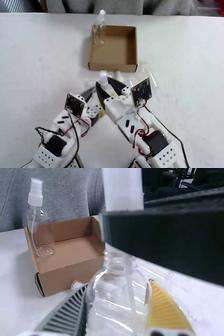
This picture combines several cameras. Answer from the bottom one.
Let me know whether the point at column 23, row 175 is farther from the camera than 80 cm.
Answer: no
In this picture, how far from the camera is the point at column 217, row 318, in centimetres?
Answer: around 26.6 cm
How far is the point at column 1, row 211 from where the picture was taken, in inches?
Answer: around 16.9 in
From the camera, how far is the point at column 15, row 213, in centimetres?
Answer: around 44.7 cm
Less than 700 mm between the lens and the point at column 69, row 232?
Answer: yes
